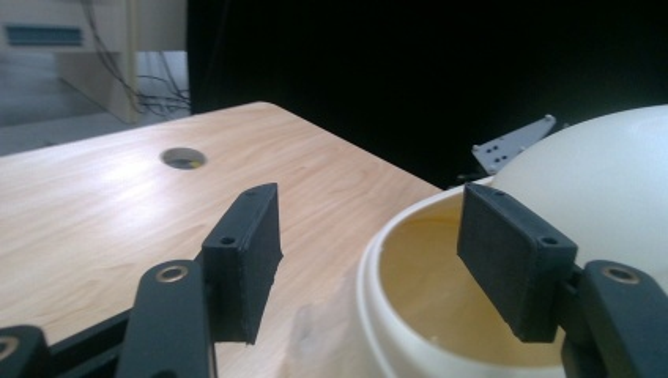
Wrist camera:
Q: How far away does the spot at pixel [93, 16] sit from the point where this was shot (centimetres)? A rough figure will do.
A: 123
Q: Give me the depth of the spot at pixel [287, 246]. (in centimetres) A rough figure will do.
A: 33
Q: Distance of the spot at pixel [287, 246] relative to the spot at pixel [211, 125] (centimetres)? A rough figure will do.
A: 25
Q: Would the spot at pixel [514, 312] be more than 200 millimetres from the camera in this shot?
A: Nope
